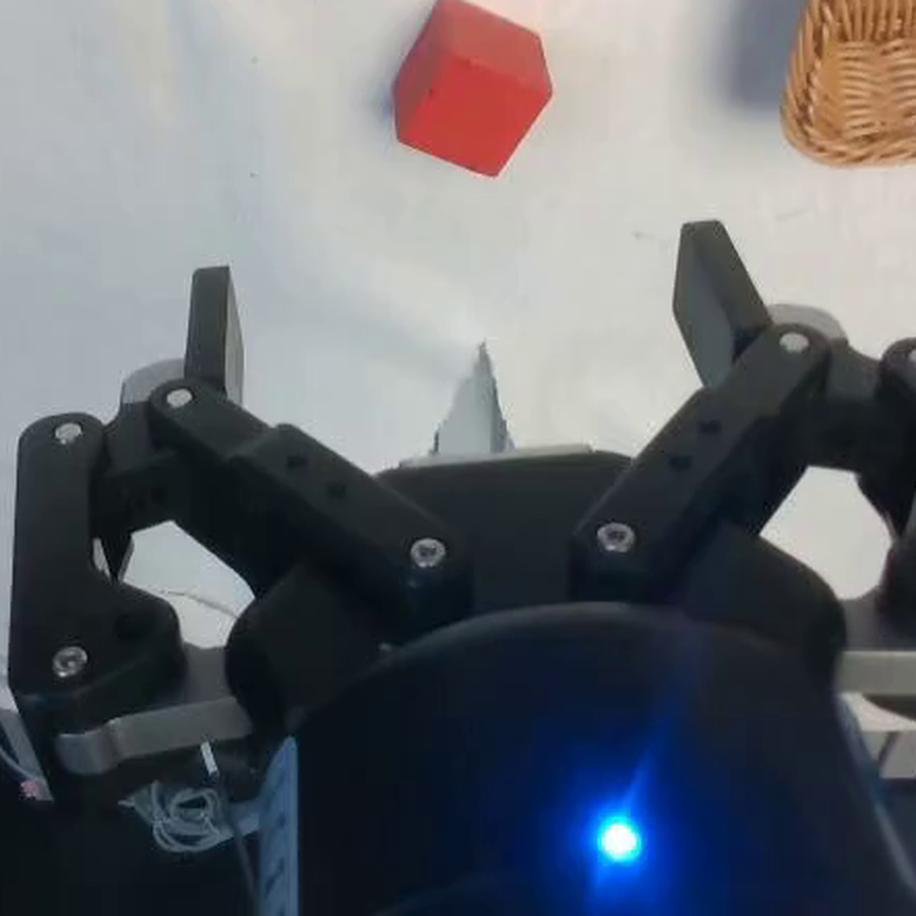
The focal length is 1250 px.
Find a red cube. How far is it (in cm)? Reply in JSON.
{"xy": [470, 83], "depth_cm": 53.2}
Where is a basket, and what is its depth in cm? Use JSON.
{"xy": [883, 40], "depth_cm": 55.7}
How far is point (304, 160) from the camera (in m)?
0.62
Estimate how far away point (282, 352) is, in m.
0.71
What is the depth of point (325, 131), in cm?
60.5
